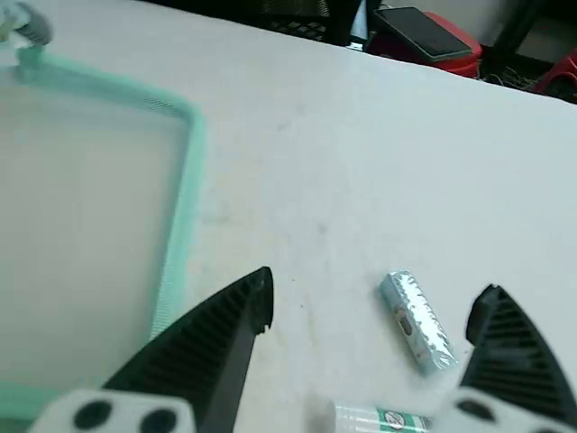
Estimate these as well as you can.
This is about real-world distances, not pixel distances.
Determine the distance from point (92,242) to point (208,170).
88 millimeters
Give the depth of point (234,201) relative to the camera.
273 millimeters
I'd like the distance from the camera to point (526,76).
1719 millimeters
Where along the depth axis is point (208,170), counting from the camera?
285 millimeters
What distance separates point (232,271) from the camera?
241 millimeters
